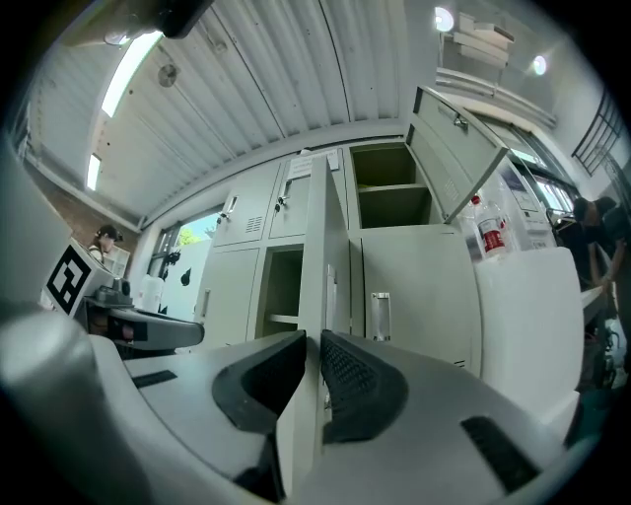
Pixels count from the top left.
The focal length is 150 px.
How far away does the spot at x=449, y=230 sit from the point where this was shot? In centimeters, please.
Looks like 32 centimeters.
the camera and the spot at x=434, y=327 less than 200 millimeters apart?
No
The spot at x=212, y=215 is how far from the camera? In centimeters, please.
Looks like 208 centimeters.
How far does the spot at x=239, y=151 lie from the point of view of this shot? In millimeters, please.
The spot at x=239, y=151 sits about 1530 millimeters away.
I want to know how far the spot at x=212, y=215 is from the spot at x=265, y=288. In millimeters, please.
approx 2338 millimeters
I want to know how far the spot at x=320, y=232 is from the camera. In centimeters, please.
The spot at x=320, y=232 sits about 13 centimeters away.
